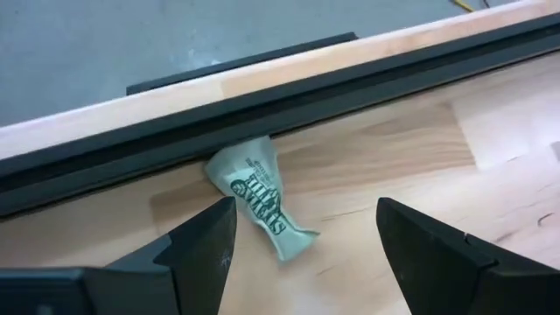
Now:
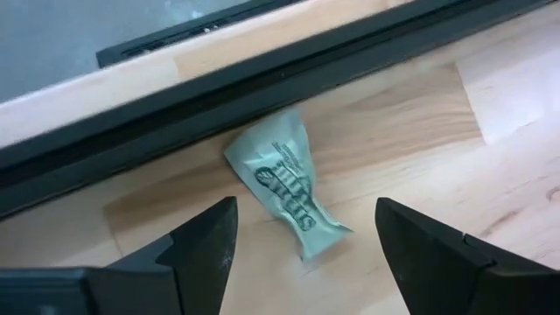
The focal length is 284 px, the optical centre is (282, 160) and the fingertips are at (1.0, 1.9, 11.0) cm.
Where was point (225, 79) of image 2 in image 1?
[253, 100]
